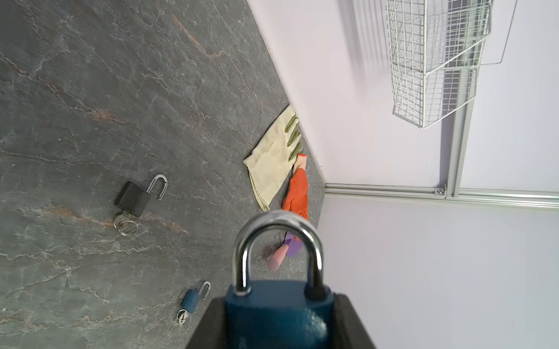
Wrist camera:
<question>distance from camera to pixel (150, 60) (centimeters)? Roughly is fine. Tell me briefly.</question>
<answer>About 32cm from the camera.</answer>
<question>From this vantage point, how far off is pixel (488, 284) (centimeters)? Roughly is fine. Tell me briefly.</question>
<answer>Roughly 68cm.</answer>
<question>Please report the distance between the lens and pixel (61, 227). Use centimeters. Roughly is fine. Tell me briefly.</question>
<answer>I'd say 24cm.</answer>
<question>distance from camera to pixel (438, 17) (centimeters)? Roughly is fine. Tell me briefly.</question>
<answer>45cm from the camera.</answer>
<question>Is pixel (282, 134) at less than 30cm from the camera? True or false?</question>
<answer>false</answer>
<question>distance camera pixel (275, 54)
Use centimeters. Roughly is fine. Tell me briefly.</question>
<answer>About 60cm.</answer>
